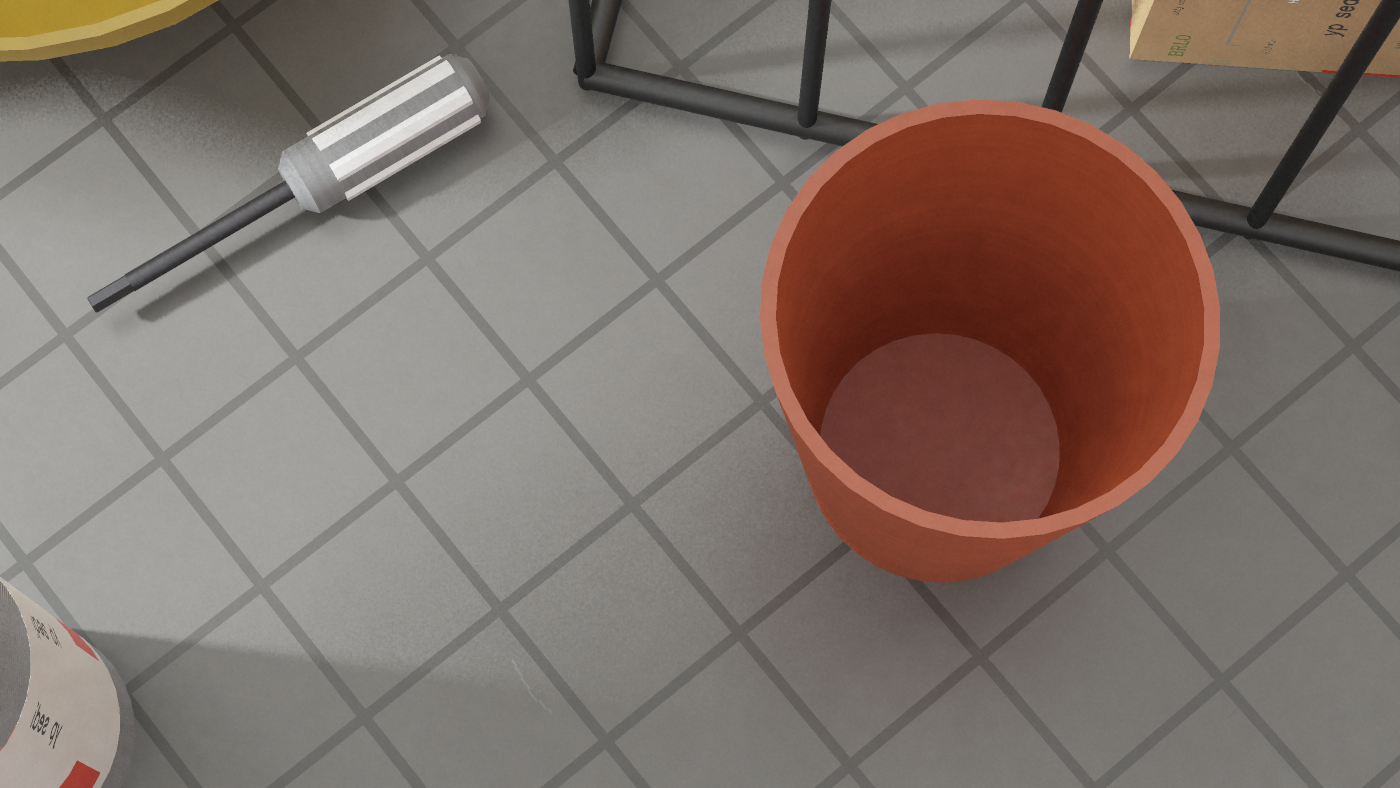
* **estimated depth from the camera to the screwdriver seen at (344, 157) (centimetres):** 55.9
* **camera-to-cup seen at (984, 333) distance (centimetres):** 55.6
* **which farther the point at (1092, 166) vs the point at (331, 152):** point at (331, 152)
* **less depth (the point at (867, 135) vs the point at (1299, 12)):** point at (867, 135)
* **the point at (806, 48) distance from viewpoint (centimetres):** 53.1
